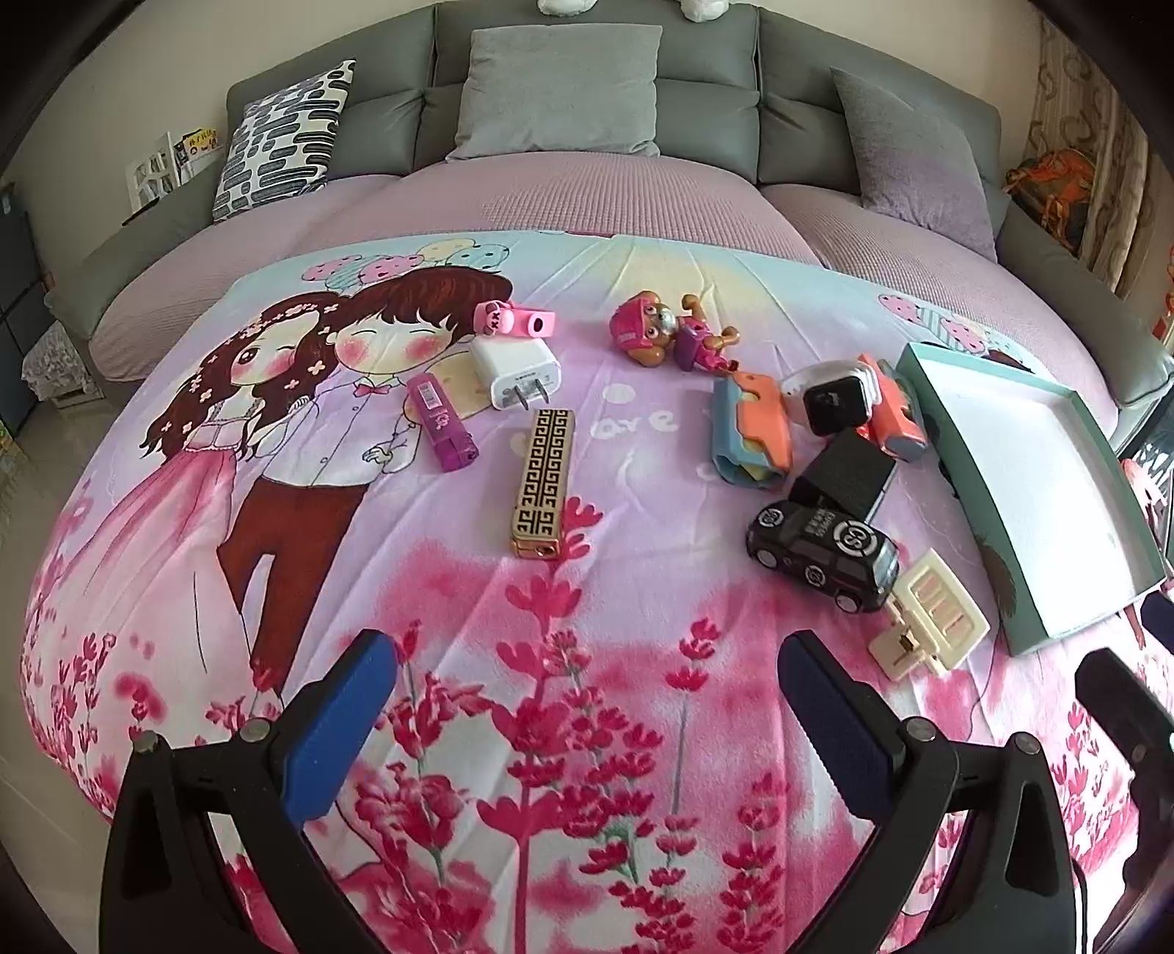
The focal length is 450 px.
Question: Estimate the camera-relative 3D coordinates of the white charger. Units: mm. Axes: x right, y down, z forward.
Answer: (-35, -73, 234)

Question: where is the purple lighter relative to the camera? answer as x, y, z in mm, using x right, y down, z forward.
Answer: (-65, -28, 217)

